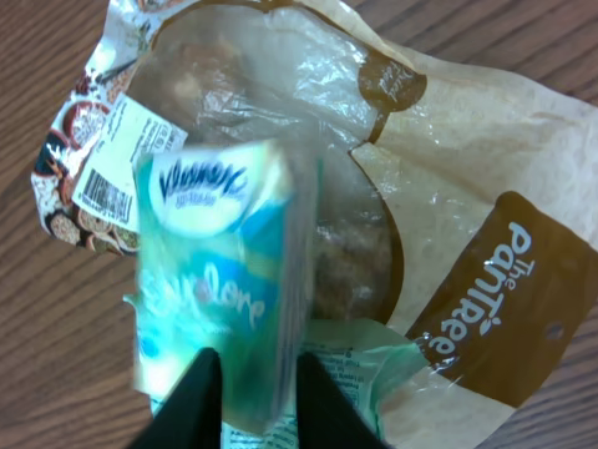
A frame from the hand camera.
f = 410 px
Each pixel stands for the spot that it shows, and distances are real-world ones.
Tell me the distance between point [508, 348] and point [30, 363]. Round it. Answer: Approx. 9 inches.
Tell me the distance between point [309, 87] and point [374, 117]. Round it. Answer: Approx. 1 inch.
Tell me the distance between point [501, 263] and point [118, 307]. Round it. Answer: Approx. 7 inches.
